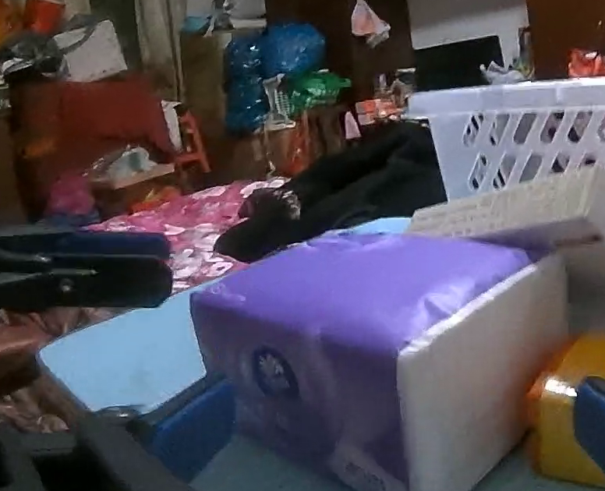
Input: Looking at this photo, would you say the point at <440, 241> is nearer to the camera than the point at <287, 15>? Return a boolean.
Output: true
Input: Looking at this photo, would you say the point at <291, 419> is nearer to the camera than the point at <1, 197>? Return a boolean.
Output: true
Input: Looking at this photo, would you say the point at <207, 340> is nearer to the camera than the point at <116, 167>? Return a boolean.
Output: true
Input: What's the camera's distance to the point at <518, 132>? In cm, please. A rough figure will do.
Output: ~30 cm
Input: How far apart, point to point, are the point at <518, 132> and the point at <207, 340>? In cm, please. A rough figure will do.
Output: ~20 cm
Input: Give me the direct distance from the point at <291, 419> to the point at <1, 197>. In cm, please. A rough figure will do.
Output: ~302 cm
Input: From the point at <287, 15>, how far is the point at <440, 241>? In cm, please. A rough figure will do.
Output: ~375 cm
